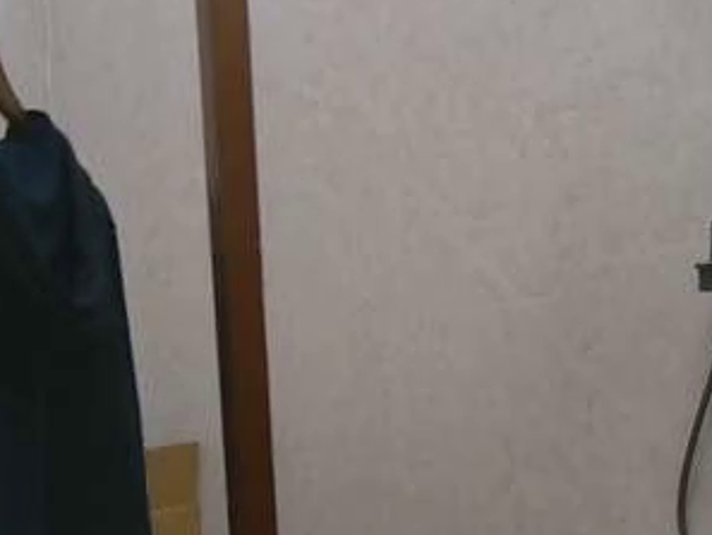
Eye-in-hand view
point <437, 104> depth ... 5.8 feet.
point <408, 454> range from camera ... 5.9 feet.
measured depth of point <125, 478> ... 2.5 feet.
